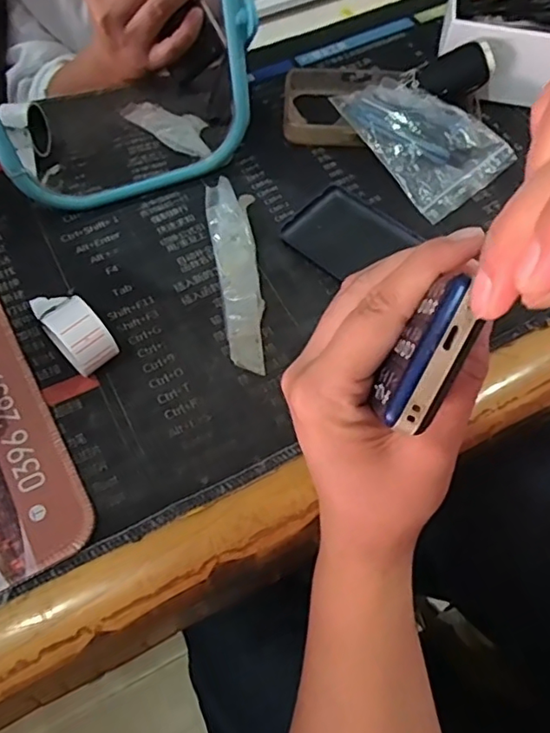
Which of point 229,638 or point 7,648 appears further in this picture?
point 229,638

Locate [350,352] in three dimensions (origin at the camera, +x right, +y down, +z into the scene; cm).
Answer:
(2.8, -0.5, 20.9)

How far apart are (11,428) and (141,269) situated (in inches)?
4.64

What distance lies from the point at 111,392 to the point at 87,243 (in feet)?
0.34

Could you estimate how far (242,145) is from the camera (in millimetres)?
382

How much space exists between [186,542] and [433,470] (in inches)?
4.92

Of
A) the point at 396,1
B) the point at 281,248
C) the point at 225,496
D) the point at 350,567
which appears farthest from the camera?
the point at 396,1

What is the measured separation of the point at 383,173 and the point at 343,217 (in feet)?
0.15

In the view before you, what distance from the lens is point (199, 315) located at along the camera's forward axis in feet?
1.07

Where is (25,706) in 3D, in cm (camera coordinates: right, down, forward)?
(-11.1, 15.2, 25.2)

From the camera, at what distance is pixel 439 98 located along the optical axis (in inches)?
14.51

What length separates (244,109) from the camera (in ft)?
1.14

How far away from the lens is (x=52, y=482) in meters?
0.28

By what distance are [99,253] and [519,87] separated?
306 mm

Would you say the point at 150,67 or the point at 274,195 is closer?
the point at 274,195

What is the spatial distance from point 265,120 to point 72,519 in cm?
29.0

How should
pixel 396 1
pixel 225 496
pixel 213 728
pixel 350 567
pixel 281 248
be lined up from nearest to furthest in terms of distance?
pixel 350 567
pixel 225 496
pixel 281 248
pixel 396 1
pixel 213 728

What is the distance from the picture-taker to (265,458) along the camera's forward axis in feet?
0.94

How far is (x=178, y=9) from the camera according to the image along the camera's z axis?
1.446 ft

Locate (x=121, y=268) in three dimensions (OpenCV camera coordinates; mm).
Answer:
(-93, -59, 342)

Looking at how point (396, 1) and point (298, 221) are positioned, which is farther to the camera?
point (396, 1)

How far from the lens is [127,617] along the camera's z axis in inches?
10.32

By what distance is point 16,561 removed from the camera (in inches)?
10.11
